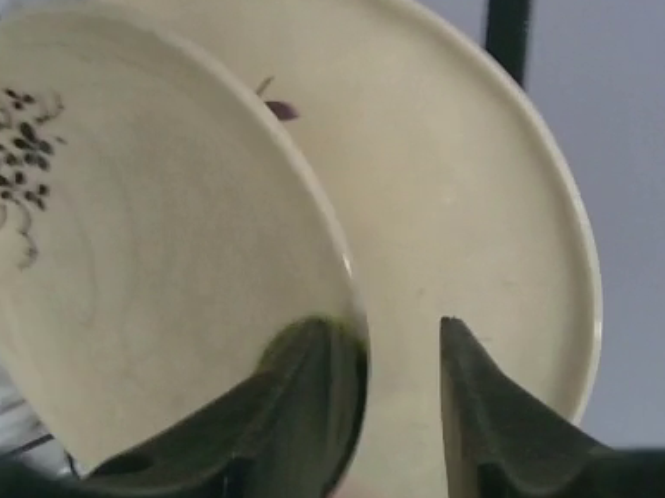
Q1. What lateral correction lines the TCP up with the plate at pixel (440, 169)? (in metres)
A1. 0.014 metres right

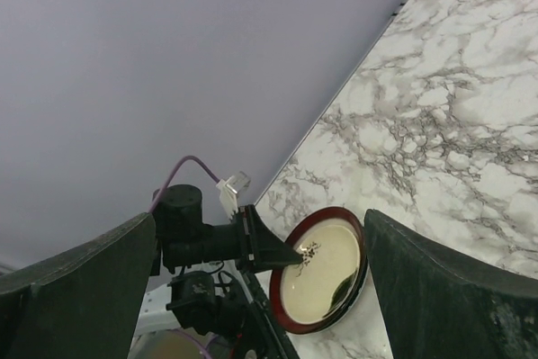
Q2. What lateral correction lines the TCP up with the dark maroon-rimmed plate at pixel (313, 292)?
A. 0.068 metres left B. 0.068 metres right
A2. B

